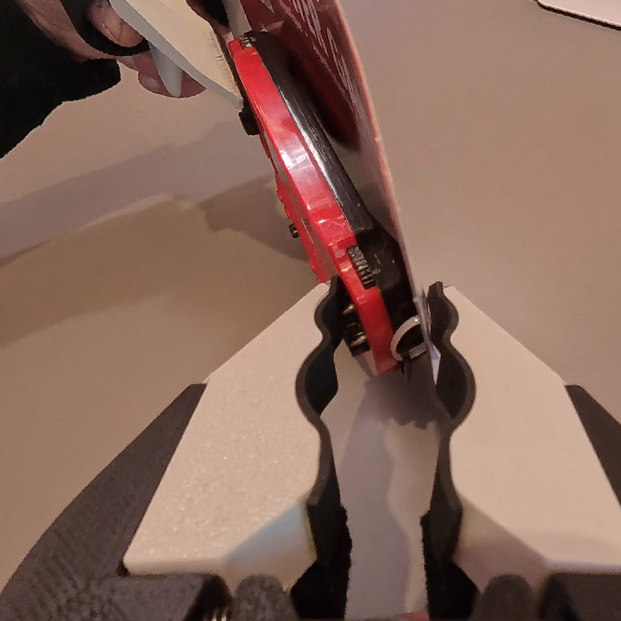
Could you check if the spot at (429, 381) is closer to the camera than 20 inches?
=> Yes
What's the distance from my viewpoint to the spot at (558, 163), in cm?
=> 25.4 centimetres or so.
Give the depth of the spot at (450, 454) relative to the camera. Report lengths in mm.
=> That's 74 millimetres.
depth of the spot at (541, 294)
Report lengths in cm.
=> That's 20.8 centimetres.
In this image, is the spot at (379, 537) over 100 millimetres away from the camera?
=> Yes
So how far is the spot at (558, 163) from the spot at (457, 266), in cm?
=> Around 8.9 centimetres.
